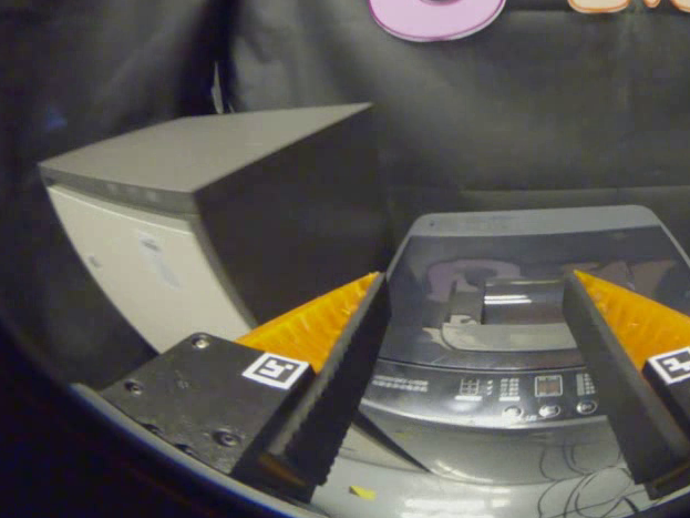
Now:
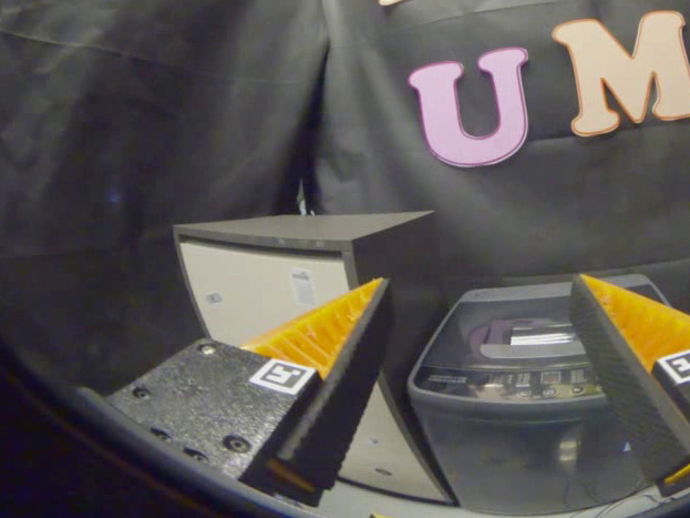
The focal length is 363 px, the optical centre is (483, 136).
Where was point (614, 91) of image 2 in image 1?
out of view
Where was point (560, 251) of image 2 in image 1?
[537, 160]
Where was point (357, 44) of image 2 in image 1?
out of view
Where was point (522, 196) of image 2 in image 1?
[491, 83]
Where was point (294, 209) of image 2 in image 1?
[206, 104]
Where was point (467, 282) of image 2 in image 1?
[416, 196]
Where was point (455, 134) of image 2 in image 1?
out of view
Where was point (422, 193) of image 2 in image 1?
[361, 75]
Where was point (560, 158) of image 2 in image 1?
[546, 37]
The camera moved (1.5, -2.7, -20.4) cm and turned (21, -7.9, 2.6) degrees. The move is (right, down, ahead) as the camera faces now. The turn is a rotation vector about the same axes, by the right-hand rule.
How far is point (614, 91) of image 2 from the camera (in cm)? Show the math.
In image 1: out of view, so can't triangulate
Estimated depth ≈ 78.1 cm
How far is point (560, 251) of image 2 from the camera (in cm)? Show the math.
In image 1: (537, 160)
Lens distortion: too large to triangulate
Estimated depth ≈ 78.3 cm
